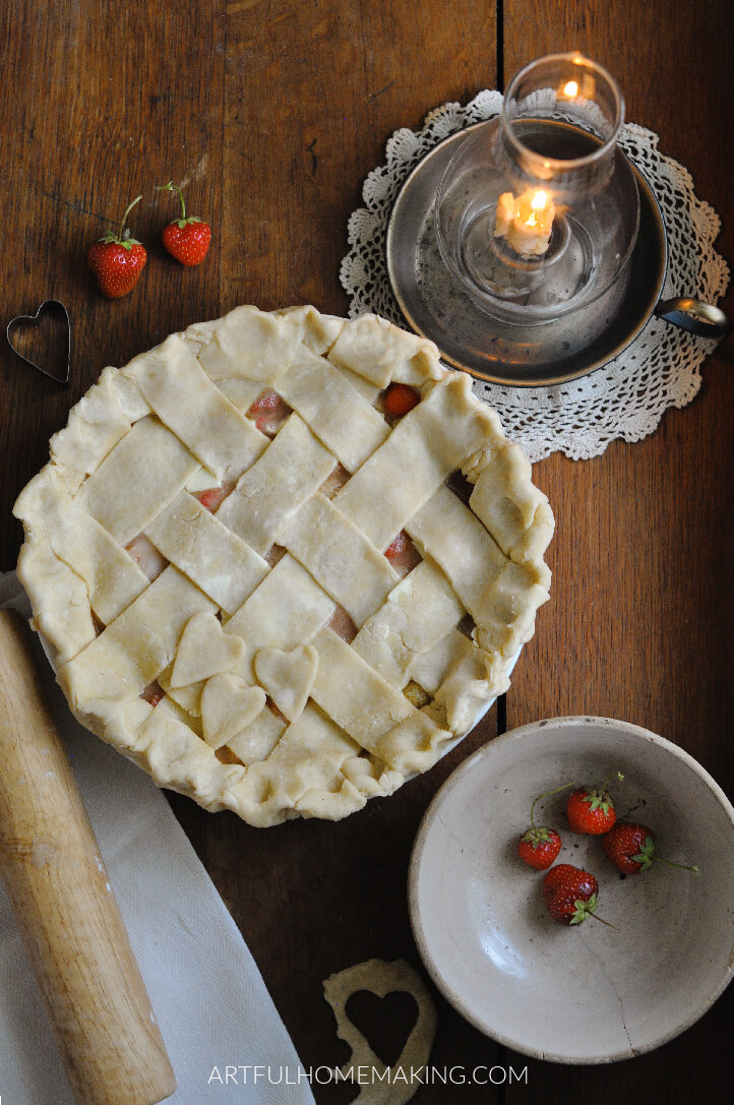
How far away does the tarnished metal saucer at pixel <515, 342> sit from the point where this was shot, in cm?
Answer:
The z-distance from the camera to the tarnished metal saucer at pixel <515, 342> is 70.6 centimetres.
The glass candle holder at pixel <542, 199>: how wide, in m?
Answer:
The breadth of the glass candle holder at pixel <542, 199> is about 0.096 metres.
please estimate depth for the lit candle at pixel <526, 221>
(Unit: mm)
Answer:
From where the picture was taken, the lit candle at pixel <526, 221> is about 685 millimetres away.
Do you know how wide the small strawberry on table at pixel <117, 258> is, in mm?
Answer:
The real width of the small strawberry on table at pixel <117, 258> is roughly 29 millimetres.
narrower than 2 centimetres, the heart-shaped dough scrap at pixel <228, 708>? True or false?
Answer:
False.
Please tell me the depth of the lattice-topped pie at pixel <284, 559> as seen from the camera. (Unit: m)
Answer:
In camera coordinates, the lattice-topped pie at pixel <284, 559> has a depth of 0.652 metres.
